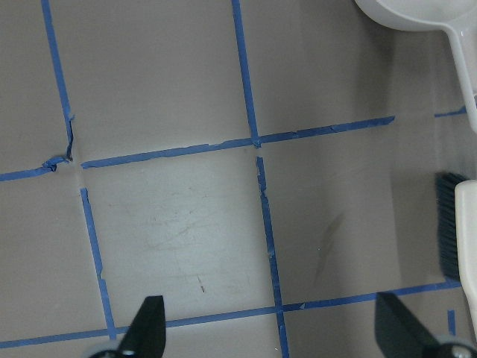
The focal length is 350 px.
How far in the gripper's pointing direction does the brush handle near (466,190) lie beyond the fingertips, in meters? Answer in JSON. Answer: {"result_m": 0.255}
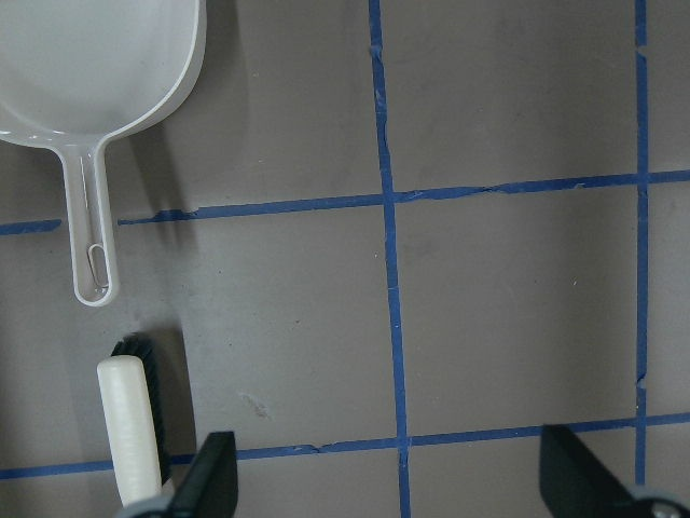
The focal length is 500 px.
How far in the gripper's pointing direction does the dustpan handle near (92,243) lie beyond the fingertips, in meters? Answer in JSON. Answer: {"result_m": 0.238}
